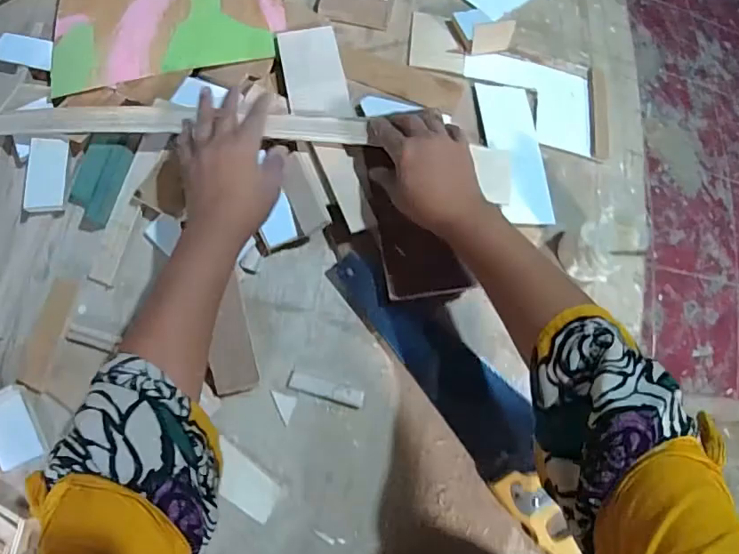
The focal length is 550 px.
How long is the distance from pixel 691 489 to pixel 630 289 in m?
0.37

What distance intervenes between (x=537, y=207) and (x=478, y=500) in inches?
12.54

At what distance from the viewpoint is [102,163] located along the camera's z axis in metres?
0.54

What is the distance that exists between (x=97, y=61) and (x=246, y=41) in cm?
18.3

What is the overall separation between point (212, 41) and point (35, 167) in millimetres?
255

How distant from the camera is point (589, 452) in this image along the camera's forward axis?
31.6 cm

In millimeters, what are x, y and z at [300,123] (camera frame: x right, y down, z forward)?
(-66, -156, 537)

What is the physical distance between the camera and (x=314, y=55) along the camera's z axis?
58.1 cm

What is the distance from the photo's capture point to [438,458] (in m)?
0.54

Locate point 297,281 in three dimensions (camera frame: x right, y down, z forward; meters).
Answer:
(-0.074, 0.004, 0.564)

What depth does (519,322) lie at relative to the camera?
416 millimetres

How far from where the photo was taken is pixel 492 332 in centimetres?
56.5

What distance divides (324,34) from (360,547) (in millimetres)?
564

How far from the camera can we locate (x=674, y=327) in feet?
4.06

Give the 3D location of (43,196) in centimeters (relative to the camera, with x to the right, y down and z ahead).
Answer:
(-35.4, -9.9, 52.5)

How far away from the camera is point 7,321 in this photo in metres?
0.52

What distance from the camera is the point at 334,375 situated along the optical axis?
54.0 cm
